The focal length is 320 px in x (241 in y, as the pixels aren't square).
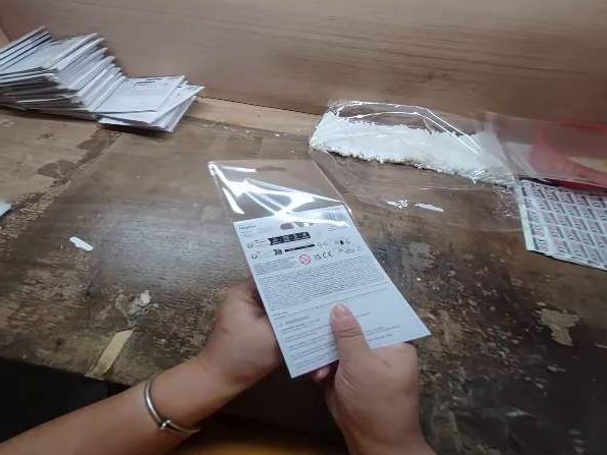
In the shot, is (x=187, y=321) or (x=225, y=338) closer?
(x=225, y=338)

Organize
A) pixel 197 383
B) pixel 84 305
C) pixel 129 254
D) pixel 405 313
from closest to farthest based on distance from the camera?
pixel 197 383, pixel 405 313, pixel 84 305, pixel 129 254

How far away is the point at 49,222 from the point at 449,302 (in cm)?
49.5

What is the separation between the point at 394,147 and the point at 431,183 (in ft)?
0.311

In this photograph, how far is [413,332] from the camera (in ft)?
0.936

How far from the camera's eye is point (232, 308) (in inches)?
10.84

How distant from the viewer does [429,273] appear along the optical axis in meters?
0.435

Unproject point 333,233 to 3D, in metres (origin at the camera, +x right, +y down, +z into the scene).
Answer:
(0.025, 0.006, 0.314)

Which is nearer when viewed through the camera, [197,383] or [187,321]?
[197,383]

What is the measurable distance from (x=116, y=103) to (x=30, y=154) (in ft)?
0.572

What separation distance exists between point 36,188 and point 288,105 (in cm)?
45.2

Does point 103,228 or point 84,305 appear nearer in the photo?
point 84,305

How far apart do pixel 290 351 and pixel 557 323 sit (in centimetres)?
33.4

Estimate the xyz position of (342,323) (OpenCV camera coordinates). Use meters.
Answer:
(0.027, 0.095, 0.277)

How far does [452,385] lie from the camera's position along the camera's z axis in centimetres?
36.6

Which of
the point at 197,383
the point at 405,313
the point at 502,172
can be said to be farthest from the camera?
the point at 502,172

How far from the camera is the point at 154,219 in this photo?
1.305ft

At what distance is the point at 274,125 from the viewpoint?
55.2 centimetres

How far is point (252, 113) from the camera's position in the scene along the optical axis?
1.846 feet

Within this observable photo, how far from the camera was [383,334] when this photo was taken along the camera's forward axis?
0.936ft

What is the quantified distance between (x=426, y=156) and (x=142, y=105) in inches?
18.71

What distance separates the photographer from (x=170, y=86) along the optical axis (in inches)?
19.69

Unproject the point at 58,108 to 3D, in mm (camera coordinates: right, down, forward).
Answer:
(-419, -266, 458)
